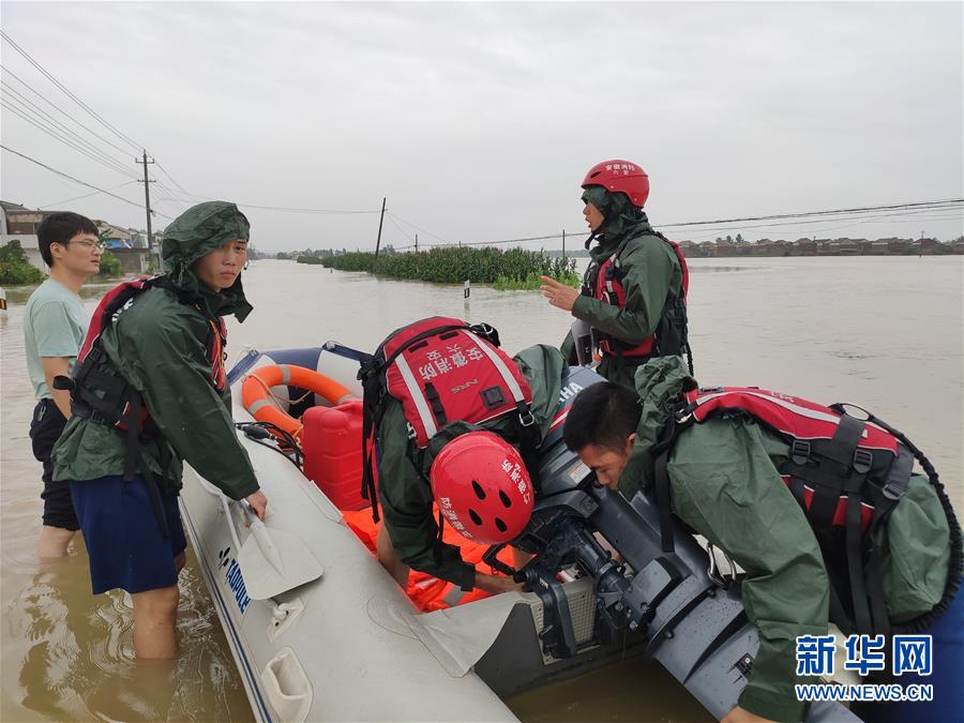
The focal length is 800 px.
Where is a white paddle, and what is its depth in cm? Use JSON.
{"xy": [271, 557], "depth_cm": 211.4}
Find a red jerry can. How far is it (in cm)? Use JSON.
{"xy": [335, 452], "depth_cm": 291.8}
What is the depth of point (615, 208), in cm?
270.6
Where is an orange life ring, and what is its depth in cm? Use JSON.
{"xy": [277, 378], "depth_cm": 382.8}
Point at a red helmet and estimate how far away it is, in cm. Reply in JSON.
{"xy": [482, 487], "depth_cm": 168.6}
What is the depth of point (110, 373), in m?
2.049
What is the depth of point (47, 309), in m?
2.603
